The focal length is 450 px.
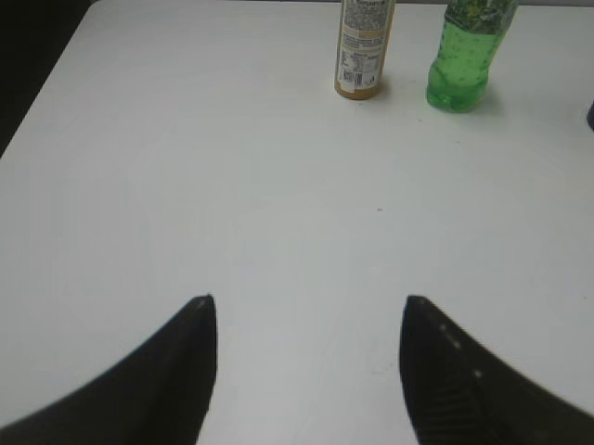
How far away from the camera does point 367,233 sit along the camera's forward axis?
406 millimetres

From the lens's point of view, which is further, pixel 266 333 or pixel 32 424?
pixel 266 333

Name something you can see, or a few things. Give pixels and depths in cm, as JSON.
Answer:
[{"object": "green bottle", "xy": [464, 56], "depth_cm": 45.0}, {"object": "juice bottle", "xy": [362, 56], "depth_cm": 47.1}]

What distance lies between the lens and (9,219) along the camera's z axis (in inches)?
16.31

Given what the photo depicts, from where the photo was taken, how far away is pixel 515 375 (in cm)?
8.1

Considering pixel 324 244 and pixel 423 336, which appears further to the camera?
pixel 324 244

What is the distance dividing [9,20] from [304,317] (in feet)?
1.674

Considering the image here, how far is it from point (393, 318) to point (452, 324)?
0.265m

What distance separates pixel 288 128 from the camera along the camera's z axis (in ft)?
1.605

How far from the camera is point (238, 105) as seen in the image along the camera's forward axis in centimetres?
51.2

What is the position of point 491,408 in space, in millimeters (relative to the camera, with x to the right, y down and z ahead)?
(29, 31, 70)

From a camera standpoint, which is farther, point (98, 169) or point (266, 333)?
point (98, 169)

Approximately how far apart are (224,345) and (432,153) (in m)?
0.278

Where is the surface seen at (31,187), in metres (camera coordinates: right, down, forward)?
(-0.256, -0.020, 0.437)

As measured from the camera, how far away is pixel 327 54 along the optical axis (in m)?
0.572

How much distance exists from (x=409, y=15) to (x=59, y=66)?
455 mm

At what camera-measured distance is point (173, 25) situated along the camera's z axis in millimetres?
611

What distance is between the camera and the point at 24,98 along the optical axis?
1.857 ft
